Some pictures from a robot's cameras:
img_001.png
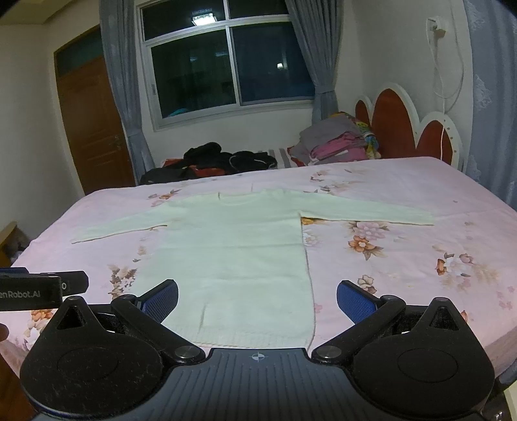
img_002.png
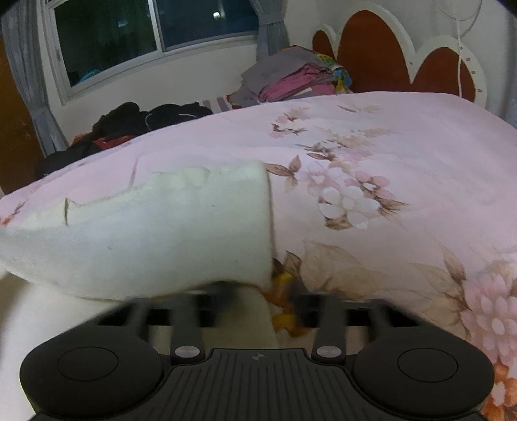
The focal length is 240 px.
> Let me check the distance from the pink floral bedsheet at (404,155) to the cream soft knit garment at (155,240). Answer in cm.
31
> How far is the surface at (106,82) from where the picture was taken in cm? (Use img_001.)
184
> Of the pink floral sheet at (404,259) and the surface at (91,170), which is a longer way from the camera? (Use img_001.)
surface at (91,170)
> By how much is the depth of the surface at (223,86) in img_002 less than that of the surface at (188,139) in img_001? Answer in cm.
65
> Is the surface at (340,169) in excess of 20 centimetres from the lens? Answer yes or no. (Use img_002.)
Yes
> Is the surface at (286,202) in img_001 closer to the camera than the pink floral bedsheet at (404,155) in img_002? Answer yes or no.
No
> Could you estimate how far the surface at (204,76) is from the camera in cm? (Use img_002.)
154
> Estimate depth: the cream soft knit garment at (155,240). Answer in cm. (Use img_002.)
20
